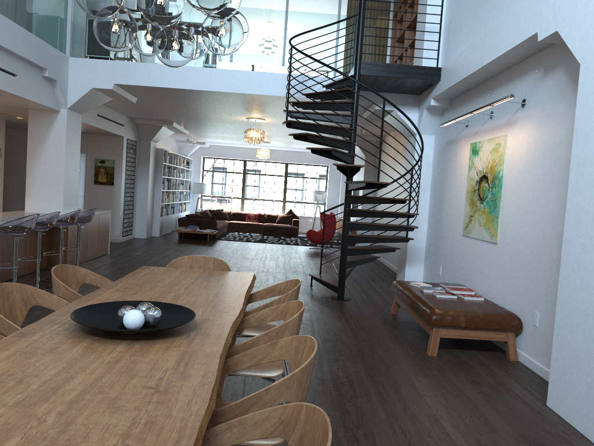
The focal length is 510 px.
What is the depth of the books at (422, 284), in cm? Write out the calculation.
Endpoints: (409, 284), (432, 285)
Physical size ≈ 27.2 cm
Size in pixels = √((432 - 409)² + (285 - 284)²) = 23 px
Depth = focal length · physical size / size in pixels = 510 · 27.2 / 23 = 603.1 cm
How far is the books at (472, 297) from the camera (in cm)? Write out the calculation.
Endpoints: (457, 296), (484, 298)
Physical size ≈ 28.5 cm
Size in pixels = √((484 - 457)² + (298 - 296)²) = 27 px
Depth = focal length · physical size / size in pixels = 510 · 28.5 / 27 = 538.3 cm
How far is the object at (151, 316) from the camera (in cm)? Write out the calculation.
Endpoints: (152, 306), (152, 326)
Physical size ≈ 9.7 cm
Size in pixels = 326 - 306 = 20 px
Depth = focal length · physical size / size in pixels = 510 · 9.7 / 20 = 247.3 cm
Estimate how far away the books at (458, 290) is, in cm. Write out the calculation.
Endpoints: (445, 290), (475, 291)
Physical size ≈ 34.0 cm
Size in pixels = √((475 - 445)² + (291 - 290)²) = 30 px
Depth = focal length · physical size / size in pixels = 510 · 34.0 / 30 = 578.0 cm
